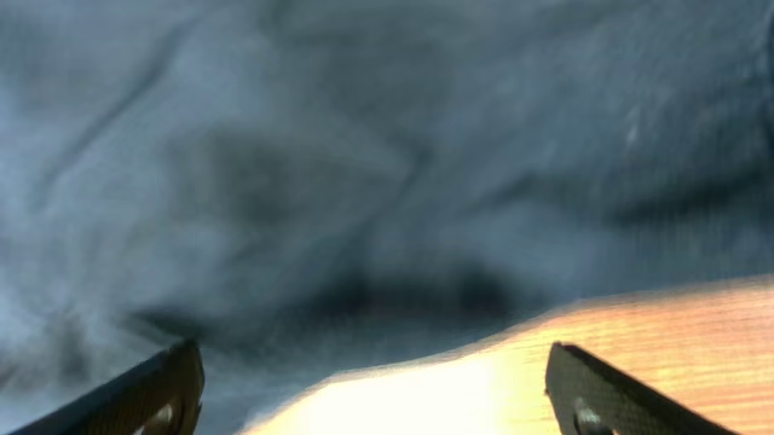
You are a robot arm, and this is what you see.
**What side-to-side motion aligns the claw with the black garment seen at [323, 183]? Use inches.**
Best guess: 0.7 in to the left.

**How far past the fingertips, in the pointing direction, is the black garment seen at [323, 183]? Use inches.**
About 1.4 in, forward only.

